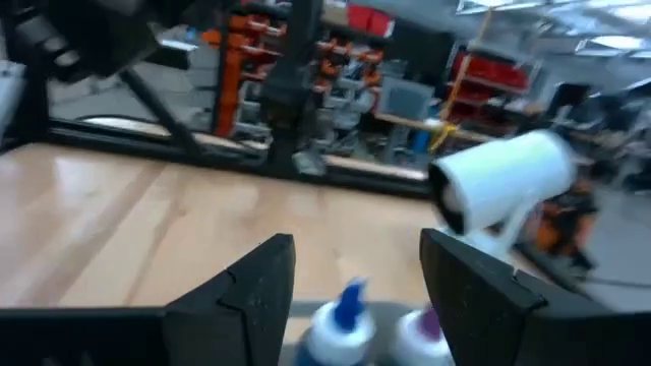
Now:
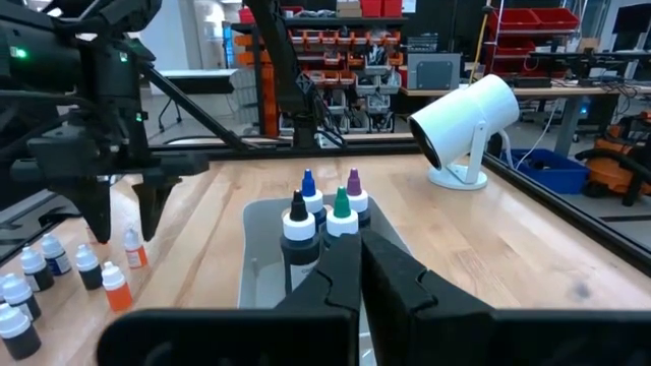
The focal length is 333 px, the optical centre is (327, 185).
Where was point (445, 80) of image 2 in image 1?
[415, 111]
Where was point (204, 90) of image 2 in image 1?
[156, 60]
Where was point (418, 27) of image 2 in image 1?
[393, 52]
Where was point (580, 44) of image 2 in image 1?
[527, 106]
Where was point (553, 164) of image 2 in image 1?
hidden
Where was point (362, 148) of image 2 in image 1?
[351, 181]
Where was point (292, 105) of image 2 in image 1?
[276, 108]
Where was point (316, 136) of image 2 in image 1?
[298, 155]
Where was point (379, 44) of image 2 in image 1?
[358, 58]
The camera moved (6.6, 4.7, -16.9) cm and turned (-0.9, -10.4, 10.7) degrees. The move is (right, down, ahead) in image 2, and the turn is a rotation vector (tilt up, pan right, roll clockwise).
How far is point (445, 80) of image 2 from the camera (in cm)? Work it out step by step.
In image 1: (415, 111)
Lens distortion: small
With the camera's turn undone = (415, 111) rotated by (0.9, 10.4, -10.7) degrees = (466, 79)
Shift in x = 466 − 445 = 21 px
Pixels from centre = 466 − 327 = 139 px
Depth = (focal length × move right − pixels from centre × move ahead) ÷ shift = (333 × 6.6 − 139 × (-16.9)) ÷ 21 = (2197.8 − (-2349.1)) ÷ 21 = 4546.9 ÷ 21 = 216.5 cm
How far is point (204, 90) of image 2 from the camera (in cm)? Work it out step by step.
In image 1: (156, 60)
Lens distortion: small
With the camera's turn undone = (156, 60) rotated by (0.9, 10.4, -10.7) degrees = (207, 90)
Shift in x = 207 − 204 = 3 px, too small to triangulate
Depth ≈ 354.7 cm
